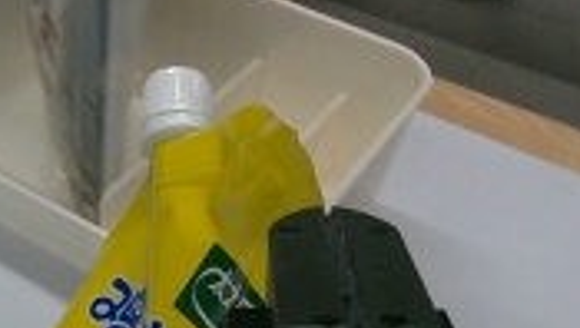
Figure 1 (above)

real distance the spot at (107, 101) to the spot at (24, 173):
13 cm.
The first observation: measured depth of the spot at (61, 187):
37 cm.
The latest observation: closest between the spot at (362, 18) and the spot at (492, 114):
The spot at (492, 114).
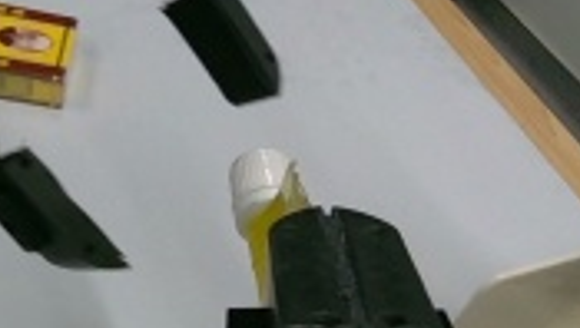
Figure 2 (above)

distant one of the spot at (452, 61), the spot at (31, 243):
The spot at (452, 61).
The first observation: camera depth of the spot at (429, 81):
32 cm.
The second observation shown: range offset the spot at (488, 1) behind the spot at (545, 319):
138 cm.
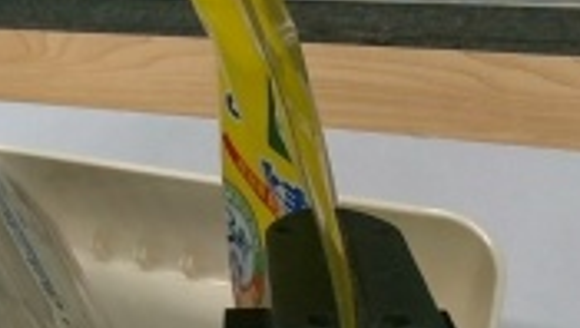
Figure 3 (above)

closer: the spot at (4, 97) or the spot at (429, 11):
The spot at (4, 97).
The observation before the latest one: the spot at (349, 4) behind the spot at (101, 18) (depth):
9 cm.
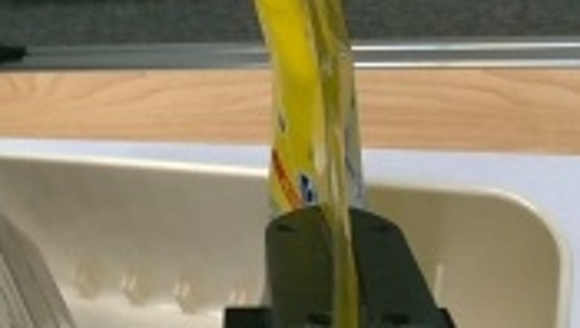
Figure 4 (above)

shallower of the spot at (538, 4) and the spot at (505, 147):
The spot at (505, 147).
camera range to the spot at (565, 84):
38 cm.
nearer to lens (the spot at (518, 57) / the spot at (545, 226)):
The spot at (545, 226).
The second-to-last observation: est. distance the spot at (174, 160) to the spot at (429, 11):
89 cm.
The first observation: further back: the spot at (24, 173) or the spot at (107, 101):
The spot at (24, 173).
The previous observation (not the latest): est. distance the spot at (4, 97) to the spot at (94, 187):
19 cm.
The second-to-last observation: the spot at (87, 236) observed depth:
36 cm.
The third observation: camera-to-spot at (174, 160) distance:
40 cm.
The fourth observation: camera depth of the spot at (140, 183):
25 cm.
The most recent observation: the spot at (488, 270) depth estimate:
23 cm.
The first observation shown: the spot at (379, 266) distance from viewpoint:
10 cm.
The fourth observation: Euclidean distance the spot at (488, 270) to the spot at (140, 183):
12 cm.
